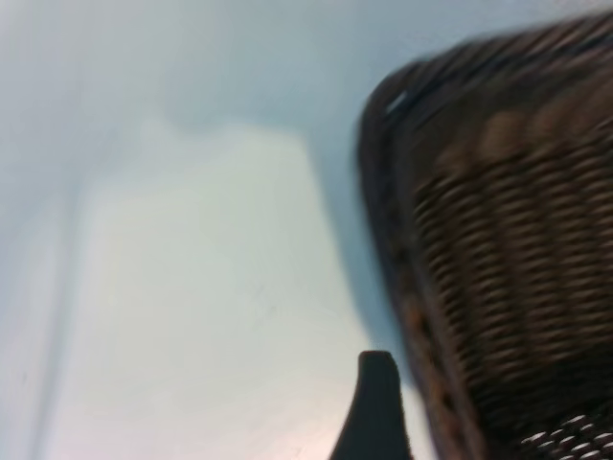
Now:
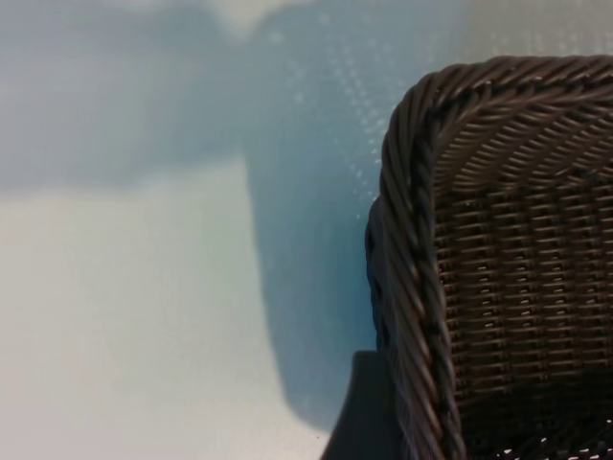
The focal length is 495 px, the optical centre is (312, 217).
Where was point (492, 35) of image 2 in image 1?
out of view
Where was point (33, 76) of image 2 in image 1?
out of view
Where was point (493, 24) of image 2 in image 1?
out of view
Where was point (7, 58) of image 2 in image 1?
out of view
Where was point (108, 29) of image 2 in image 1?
out of view
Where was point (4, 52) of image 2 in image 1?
out of view
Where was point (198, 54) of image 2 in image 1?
out of view
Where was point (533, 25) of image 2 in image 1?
out of view
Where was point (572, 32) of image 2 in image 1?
out of view
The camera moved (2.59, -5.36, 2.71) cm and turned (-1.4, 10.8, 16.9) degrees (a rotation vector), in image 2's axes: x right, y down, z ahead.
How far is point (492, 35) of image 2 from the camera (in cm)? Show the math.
Match in image 1: out of view, so can't triangulate
Estimated depth ≈ 23.3 cm
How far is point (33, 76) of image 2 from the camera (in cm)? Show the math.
Match in image 1: out of view, so can't triangulate
Estimated depth ≈ 20.5 cm
